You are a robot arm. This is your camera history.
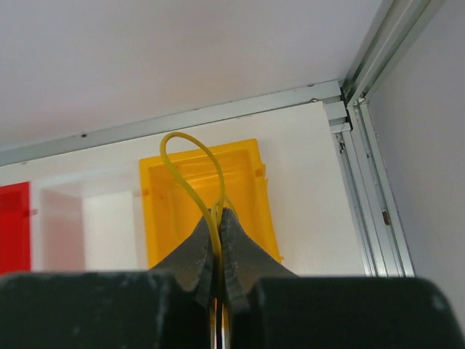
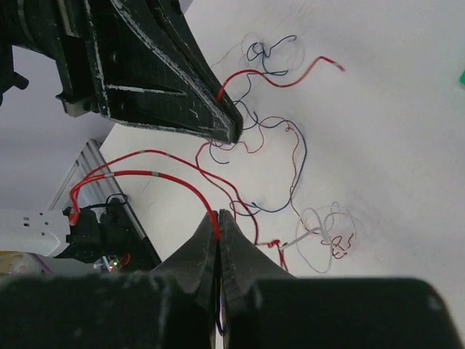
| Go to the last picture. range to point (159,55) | 17.6 centimetres |
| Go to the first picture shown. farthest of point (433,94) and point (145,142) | point (145,142) |
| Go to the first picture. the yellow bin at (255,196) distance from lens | 30.4 centimetres |
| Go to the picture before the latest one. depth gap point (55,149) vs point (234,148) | 11.9 centimetres |
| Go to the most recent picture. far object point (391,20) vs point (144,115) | point (391,20) |
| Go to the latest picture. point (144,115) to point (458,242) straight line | 33.8 centimetres |
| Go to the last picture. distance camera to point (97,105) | 20.3 centimetres |
